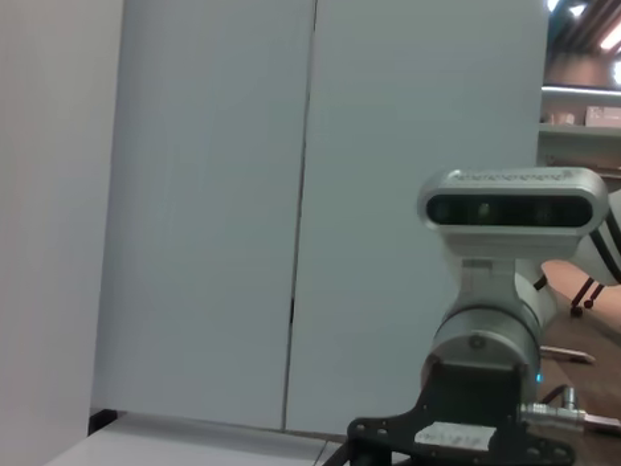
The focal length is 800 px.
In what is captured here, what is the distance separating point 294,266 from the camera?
129.8 centimetres

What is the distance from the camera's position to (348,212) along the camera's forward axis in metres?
1.273

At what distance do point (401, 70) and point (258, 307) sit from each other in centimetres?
44.2

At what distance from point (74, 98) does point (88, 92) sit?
44 millimetres

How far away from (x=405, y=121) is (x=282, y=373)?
0.455m

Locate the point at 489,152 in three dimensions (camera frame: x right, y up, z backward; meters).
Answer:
(0.270, 0.121, -1.222)

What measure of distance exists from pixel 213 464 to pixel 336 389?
0.225m

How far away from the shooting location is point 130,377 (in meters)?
1.391

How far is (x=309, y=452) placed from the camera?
4.331 ft

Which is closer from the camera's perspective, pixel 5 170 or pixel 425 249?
pixel 5 170

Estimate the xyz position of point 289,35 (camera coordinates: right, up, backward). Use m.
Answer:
(-0.033, 0.312, -1.269)

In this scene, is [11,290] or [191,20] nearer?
[11,290]

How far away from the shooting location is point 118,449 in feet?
4.247

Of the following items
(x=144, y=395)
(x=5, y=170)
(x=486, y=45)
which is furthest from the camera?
(x=144, y=395)

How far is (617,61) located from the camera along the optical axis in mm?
7325

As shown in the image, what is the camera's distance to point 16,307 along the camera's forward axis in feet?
3.578

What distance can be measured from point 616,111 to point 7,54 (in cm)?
673.6

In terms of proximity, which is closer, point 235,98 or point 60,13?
point 60,13

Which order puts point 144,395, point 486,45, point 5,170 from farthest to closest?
point 144,395
point 486,45
point 5,170

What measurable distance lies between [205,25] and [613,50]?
679.9 cm

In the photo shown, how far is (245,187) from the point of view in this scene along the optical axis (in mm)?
1306

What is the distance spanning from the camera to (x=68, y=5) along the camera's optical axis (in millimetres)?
1133

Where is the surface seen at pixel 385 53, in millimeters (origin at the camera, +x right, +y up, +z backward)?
(116, 276, -1240)
